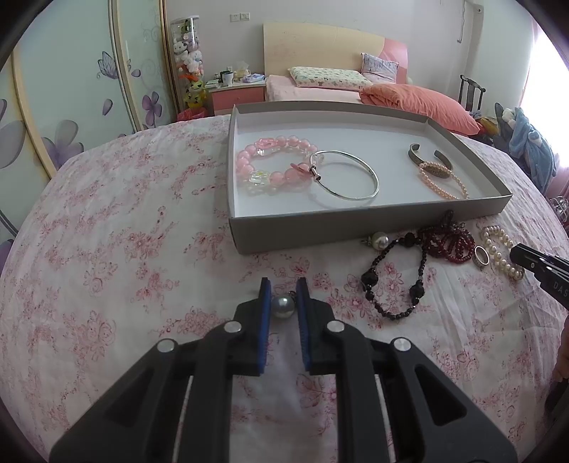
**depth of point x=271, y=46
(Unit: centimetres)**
Close to 140.3 centimetres.

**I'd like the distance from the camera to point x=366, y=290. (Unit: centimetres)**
I'd say 12.7 centimetres.

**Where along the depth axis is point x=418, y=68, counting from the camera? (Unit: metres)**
Estimated at 1.604 metres.

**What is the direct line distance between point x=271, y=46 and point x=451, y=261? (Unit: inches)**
Around 82.4 inches.

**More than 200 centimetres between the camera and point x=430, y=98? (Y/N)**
N.

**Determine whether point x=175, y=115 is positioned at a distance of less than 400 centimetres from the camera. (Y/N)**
Y.

